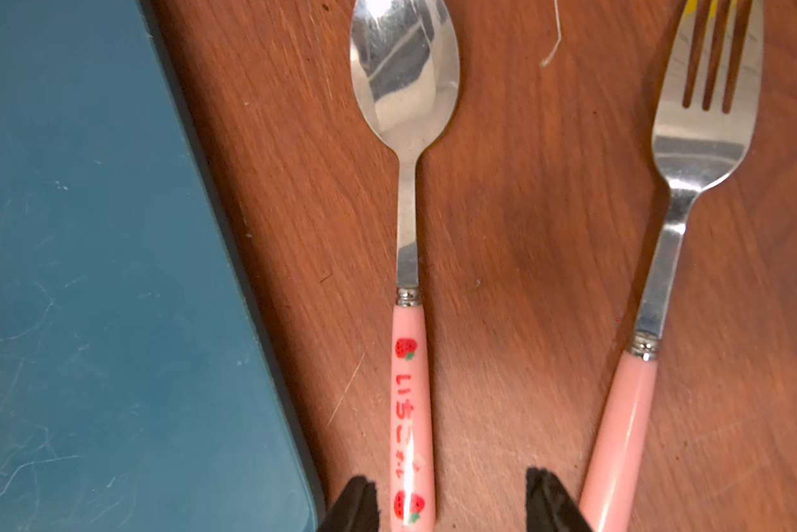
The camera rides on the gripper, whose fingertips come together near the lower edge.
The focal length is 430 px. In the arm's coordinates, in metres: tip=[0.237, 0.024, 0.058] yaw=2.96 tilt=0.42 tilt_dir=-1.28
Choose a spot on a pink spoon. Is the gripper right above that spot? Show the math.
Pink spoon: at (407, 251)
Spot straight below the gripper: (489, 408)
Offset right in the picture ≈ -0.027 m
Offset up in the picture ≈ 0.048 m
Picture right, in the arm's axes = (cos(yaw), sin(yaw)) = (cos(2.96), sin(2.96)) = (-0.984, 0.181)
Picture up, in the arm's axes = (-sin(yaw), cos(yaw)) = (-0.181, -0.984)
Move = offset right * picture right + offset up * picture up = -0.027 * (-0.984, 0.181) + 0.048 * (-0.181, -0.984) = (0.018, -0.052) m
New position = tip + move = (0.237, 0.024) + (0.018, -0.052) = (0.255, -0.028) m
Distance to move = sqrt(0.018^2 + (-0.052)^2) = 0.055 m
Lined up (within 0.02 m)? 0.055 >= 0.02, so no
